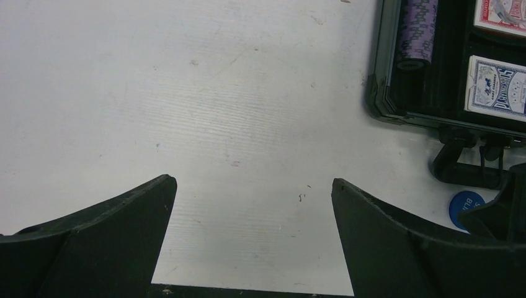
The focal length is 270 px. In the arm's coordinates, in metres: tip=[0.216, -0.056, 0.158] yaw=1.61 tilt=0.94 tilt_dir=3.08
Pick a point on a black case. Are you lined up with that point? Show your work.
Black case: at (415, 97)
Spot straight below the gripper: (239, 173)
Error right in the picture: about 0.197 m
Error up in the picture: about 0.087 m
Picture right, in the arm's axes = (cos(yaw), sin(yaw)) = (cos(1.61), sin(1.61)) = (-0.039, 0.999)
Picture up, in the arm's axes = (-sin(yaw), cos(yaw)) = (-0.999, -0.039)
Move = error right * picture right + error up * picture up = 0.197 * (-0.039, 0.999) + 0.087 * (-0.999, -0.039) = (-0.095, 0.193) m
New position = tip + move = (0.216, -0.056) + (-0.095, 0.193) = (0.121, 0.137) m
Length of the move = sqrt((-0.095)^2 + 0.193^2) = 0.215 m
Lined up (within 0.02 m)? 0.215 >= 0.02, so no
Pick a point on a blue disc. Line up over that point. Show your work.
Blue disc: at (466, 200)
Spot straight below the gripper: (239, 173)
Error right in the picture: about 0.280 m
Error up in the picture: about -0.032 m
Picture right, in the arm's axes = (cos(yaw), sin(yaw)) = (cos(1.61), sin(1.61)) = (-0.039, 0.999)
Picture up, in the arm's axes = (-sin(yaw), cos(yaw)) = (-0.999, -0.039)
Move = error right * picture right + error up * picture up = 0.280 * (-0.039, 0.999) + (-0.032) * (-0.999, -0.039) = (0.021, 0.281) m
New position = tip + move = (0.216, -0.056) + (0.021, 0.281) = (0.237, 0.225) m
Length of the move = sqrt(0.021^2 + 0.281^2) = 0.282 m
Lined up before the move (within 0.02 m)? 0.282 >= 0.02, so no
